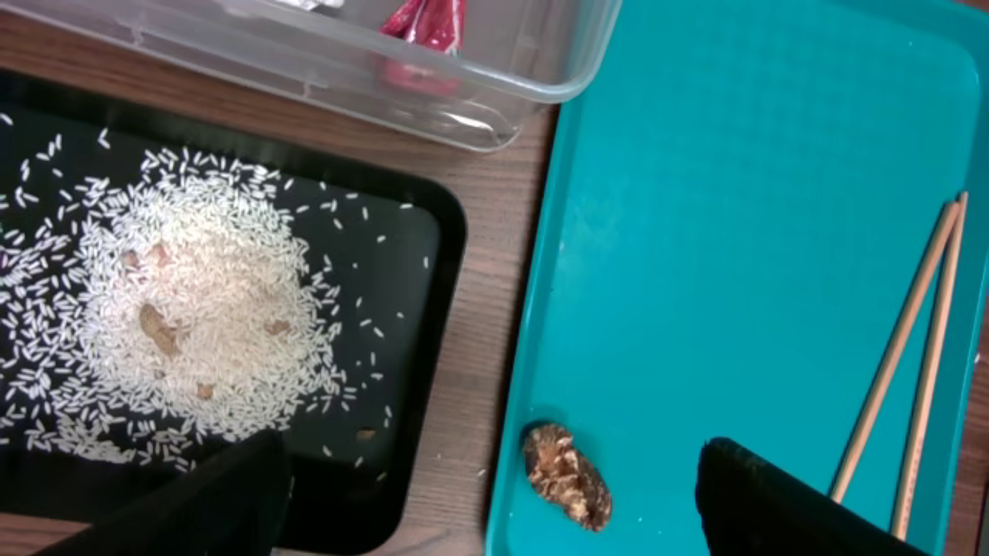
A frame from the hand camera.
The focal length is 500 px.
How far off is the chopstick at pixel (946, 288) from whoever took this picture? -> About 13.1 inches.
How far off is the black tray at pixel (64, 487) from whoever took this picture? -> About 9.6 inches.
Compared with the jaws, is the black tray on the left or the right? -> Left.
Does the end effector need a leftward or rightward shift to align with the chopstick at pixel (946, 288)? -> Right.
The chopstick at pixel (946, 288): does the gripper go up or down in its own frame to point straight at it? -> Down.
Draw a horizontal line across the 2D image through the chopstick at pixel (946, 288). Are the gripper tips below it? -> Yes.
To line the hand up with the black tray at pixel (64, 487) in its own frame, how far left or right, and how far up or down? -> 8.4 inches left / 5.0 inches down.
